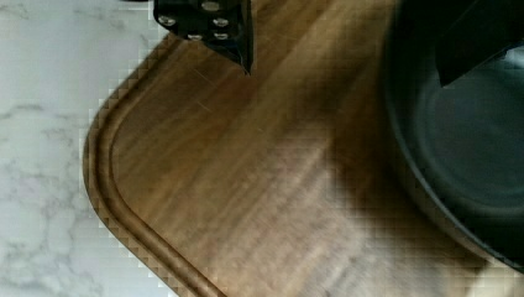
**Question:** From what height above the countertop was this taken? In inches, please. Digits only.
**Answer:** 9.1

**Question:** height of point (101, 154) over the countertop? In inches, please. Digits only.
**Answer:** 0.6

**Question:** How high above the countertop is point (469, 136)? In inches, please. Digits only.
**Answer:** 0.6

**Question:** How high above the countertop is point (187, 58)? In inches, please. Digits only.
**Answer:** 0.6

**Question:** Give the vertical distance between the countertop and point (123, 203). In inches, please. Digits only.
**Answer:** 0.6

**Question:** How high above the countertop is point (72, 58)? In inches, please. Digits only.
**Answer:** 0.0

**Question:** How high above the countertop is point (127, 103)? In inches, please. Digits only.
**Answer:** 0.6

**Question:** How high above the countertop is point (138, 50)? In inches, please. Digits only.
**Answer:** 0.0

